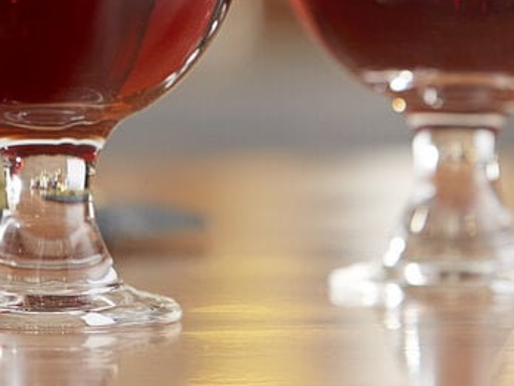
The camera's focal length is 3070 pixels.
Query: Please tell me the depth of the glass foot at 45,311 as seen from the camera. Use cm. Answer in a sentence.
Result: From the lens, the glass foot at 45,311 is about 55.7 centimetres away.
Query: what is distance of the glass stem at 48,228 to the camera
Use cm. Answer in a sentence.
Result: Along the camera's viewing axis, the glass stem at 48,228 is 56.4 centimetres out.
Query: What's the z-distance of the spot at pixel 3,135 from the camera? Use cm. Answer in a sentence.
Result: The camera sees the spot at pixel 3,135 at a depth of 57.4 centimetres.
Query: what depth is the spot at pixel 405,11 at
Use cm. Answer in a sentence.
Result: The distance between the lens and the spot at pixel 405,11 is 61.5 centimetres.
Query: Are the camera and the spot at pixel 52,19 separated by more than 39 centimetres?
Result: Yes
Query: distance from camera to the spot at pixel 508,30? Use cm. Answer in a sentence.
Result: From the lens, the spot at pixel 508,30 is about 61.5 centimetres away.
